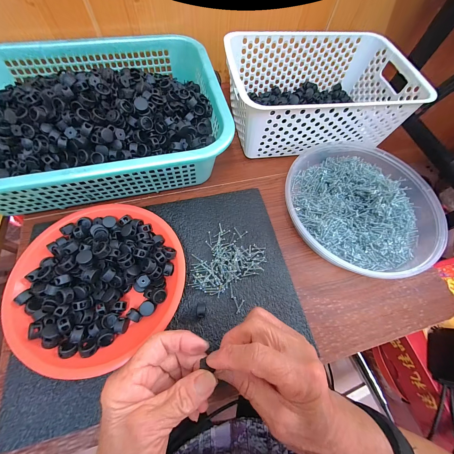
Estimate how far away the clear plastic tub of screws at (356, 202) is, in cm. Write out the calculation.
Edge pixels: (287, 208), (443, 209)
Physical size ≈ 24.8 cm
Size in the image = sqrt((443 - 287)^2 + (209 - 208)^2) = 156 px
Focal length ≈ 210 px
Distance = focal length * physical size / size in the image = 210 * 24.8 / 156 = 33.4 cm
